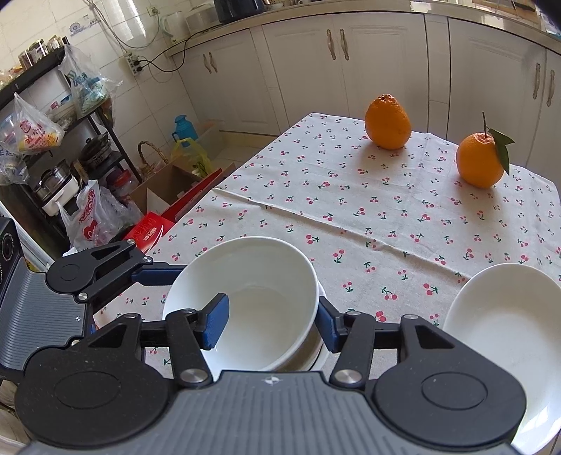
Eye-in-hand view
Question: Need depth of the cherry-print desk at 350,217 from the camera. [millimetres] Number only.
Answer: 321

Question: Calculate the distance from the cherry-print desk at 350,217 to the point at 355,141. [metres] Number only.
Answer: 0.193

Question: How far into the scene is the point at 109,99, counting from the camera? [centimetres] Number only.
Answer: 96.3

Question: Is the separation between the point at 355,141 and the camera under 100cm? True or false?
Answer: true

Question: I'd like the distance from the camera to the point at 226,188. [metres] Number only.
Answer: 0.427

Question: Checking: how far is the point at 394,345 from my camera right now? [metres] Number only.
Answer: 0.084

